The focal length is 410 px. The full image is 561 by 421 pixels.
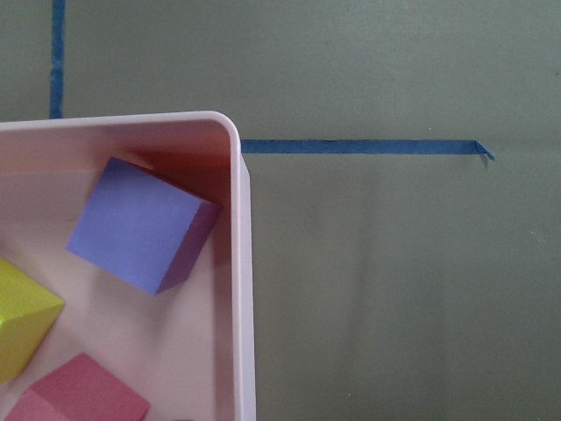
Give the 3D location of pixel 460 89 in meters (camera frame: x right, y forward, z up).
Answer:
(0.127, 0.287, 0.085)

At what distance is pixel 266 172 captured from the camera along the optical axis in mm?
293

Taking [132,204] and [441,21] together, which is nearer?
[132,204]

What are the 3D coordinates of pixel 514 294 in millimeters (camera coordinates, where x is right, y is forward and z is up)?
(161, 281, -59)

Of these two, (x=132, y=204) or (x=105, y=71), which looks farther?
(x=105, y=71)

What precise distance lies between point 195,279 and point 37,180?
141 millimetres

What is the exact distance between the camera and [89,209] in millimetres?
238

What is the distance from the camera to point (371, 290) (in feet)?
0.940

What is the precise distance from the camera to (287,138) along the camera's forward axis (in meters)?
0.293

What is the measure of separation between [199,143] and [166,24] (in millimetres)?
130

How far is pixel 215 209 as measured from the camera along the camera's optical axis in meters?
0.273

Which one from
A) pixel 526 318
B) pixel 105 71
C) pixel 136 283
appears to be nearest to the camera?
pixel 136 283

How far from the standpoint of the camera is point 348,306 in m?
0.287

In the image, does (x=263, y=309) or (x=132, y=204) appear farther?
(x=263, y=309)

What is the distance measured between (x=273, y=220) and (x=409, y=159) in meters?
0.107

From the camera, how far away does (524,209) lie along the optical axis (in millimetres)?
282

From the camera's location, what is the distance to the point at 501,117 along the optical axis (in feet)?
0.935

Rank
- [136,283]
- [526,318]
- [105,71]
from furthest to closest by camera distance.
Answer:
[105,71] > [526,318] > [136,283]

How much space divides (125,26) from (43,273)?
0.194 meters

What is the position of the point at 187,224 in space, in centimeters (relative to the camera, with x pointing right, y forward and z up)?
(-5.5, 23.4, -0.9)

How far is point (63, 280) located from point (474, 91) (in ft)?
1.072

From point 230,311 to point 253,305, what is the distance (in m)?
0.017

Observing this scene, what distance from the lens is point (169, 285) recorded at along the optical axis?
0.830ft
